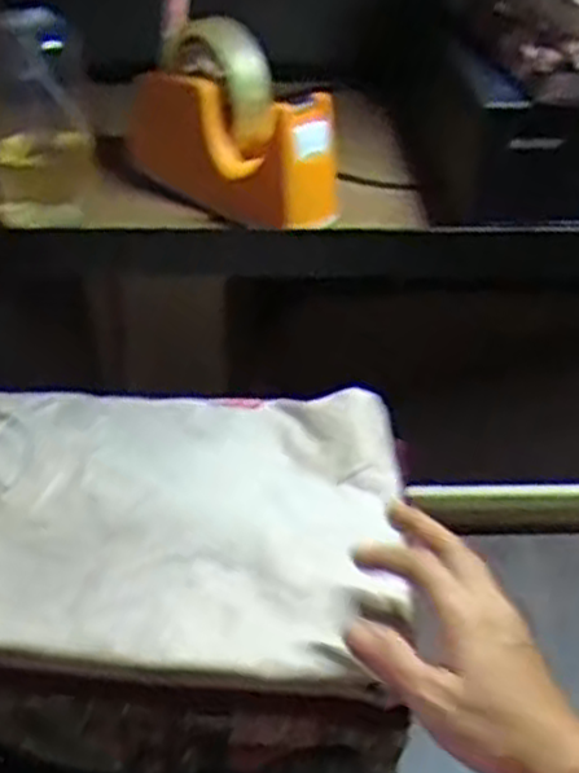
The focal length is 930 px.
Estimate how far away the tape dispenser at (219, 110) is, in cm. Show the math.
Endpoints: (231, 18), (233, 222)
True size ≈ 15.2 cm
Size in the image = √((233 - 231)² + (222 - 18)²) = 204 px
Depth = focal length × true size / size in the image = 930 × 15.2 / 204 = 69.3 cm
